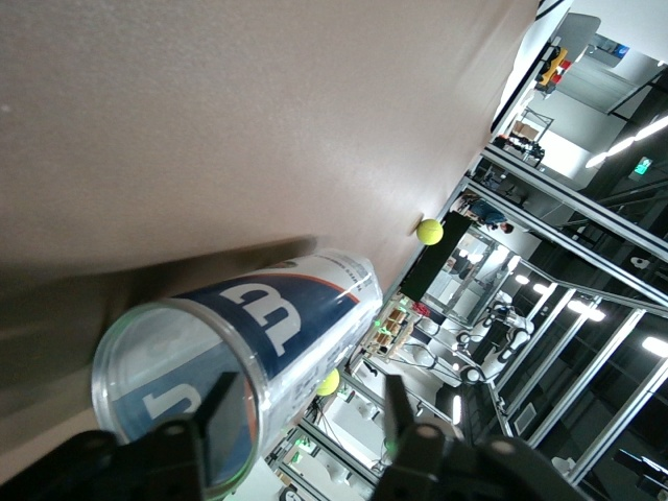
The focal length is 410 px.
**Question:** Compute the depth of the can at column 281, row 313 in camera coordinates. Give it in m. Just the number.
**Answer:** 0.173

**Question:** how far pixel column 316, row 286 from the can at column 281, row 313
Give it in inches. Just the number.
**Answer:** 1.9

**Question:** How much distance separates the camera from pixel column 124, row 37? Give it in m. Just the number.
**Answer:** 0.090

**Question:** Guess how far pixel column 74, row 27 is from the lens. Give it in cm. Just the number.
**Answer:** 8.0

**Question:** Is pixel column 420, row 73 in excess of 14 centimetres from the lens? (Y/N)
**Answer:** Y

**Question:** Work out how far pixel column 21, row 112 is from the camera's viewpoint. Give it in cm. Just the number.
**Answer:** 8.1

